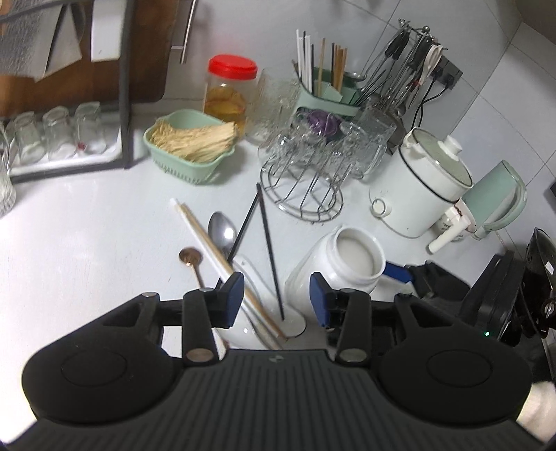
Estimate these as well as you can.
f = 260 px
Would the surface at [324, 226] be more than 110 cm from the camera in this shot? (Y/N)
N

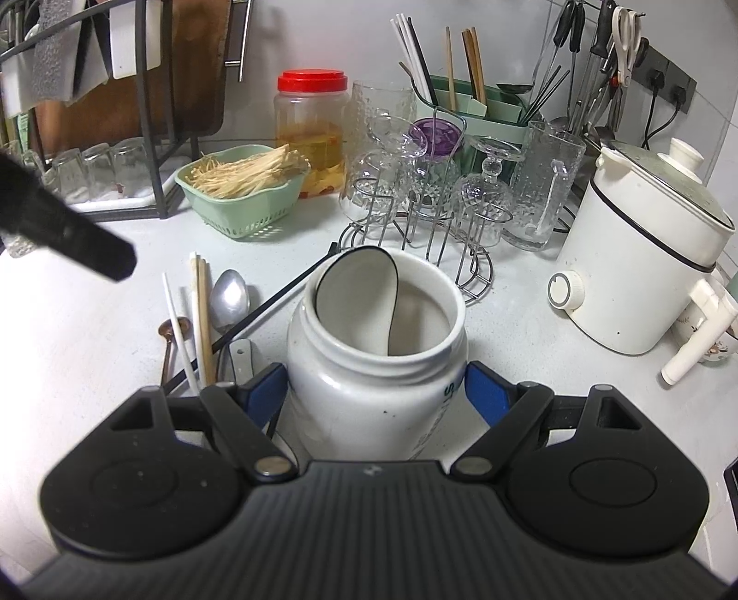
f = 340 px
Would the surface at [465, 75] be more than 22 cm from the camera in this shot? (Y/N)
Y

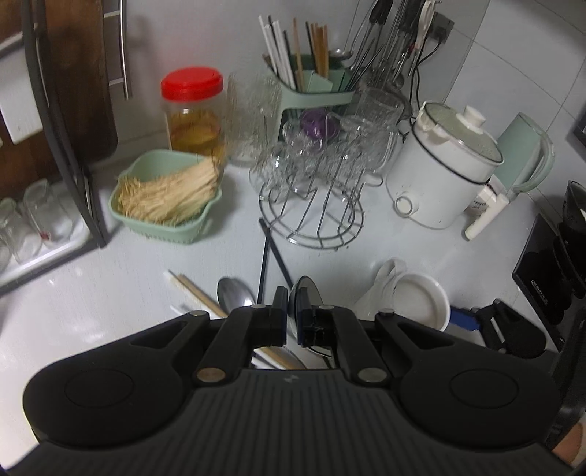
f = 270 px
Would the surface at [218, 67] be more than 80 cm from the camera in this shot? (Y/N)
N

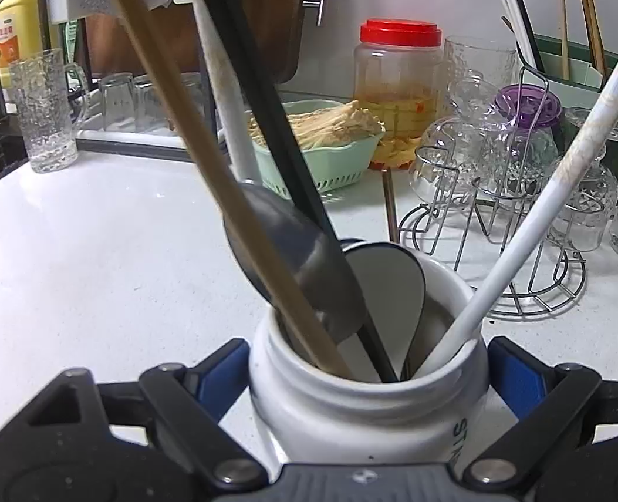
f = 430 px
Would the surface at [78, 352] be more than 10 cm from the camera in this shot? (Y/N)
Y

